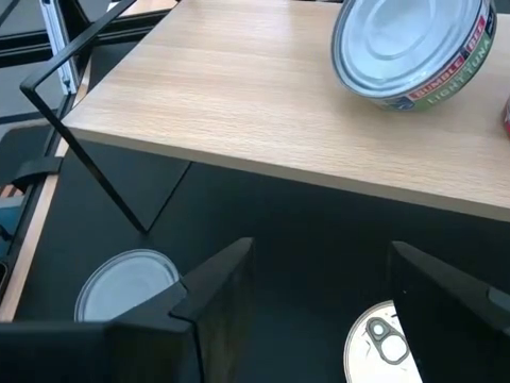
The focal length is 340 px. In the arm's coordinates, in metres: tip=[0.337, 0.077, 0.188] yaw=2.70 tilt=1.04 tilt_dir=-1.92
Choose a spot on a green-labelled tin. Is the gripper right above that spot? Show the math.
Green-labelled tin: pixel (412, 48)
Spot straight below the gripper: (341, 364)
Offset right in the picture ~ 0.053 m
Offset up in the picture ~ 0.121 m
Picture right, in the arm's axes = (cos(yaw), sin(yaw)) = (cos(2.70), sin(2.70)) = (-0.904, 0.427)
Picture up, in the arm's axes = (-sin(yaw), cos(yaw)) = (-0.427, -0.904)
Move = offset right * picture right + offset up * picture up = 0.053 * (-0.904, 0.427) + 0.121 * (-0.427, -0.904) = (-0.100, -0.087) m
Goal = tip + move = (0.337, 0.077) + (-0.100, -0.087) = (0.237, -0.010) m
Length of the move = sqrt((-0.100)**2 + (-0.087)**2) = 0.133 m
Lined up (within 0.02 m)? 0.133 >= 0.02, so no
